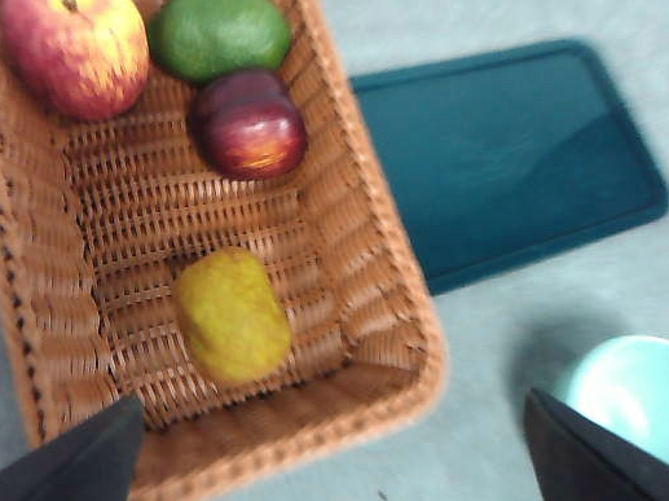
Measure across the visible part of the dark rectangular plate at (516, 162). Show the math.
Real size ≈ 16.3 cm
Edges: (481, 55), (549, 253)
Size in the image = √((549 − 481)² + (253 − 55)²) = 209 px
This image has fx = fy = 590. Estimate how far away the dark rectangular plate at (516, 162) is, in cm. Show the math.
Depth = focal length × real size ÷ size in the image = 590 × 16.3 ÷ 209 = 46.0 cm
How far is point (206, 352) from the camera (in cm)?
28.7
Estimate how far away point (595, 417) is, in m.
0.383
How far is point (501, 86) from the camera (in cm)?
45.1
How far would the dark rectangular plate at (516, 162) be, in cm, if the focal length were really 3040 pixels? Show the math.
Depth = focal length × real size ÷ size in the image = 3040 × 16.3 ÷ 209 = 237.1 cm
